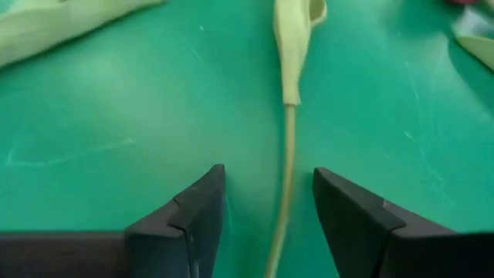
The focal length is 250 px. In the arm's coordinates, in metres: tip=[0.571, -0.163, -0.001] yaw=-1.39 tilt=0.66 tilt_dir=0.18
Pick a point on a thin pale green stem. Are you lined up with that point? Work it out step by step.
Thin pale green stem: at (289, 164)
Spot straight below the gripper: (270, 179)
Offset right in the picture: about 0.007 m
Offset up in the picture: about 0.006 m
Picture right, in the arm's axes = (cos(yaw), sin(yaw)) = (cos(-1.39), sin(-1.39)) = (0.180, -0.984)
Picture up, in the arm's axes = (-sin(yaw), cos(yaw)) = (0.984, 0.180)
Move = offset right * picture right + offset up * picture up = 0.007 * (0.180, -0.984) + 0.006 * (0.984, 0.180) = (0.007, -0.006) m
Goal = tip + move = (0.571, -0.163) + (0.007, -0.006) = (0.578, -0.169) m
Length of the move = sqrt(0.007^2 + (-0.006)^2) = 0.009 m
Lined up (within 0.02 m)? 0.009 < 0.02, so yes
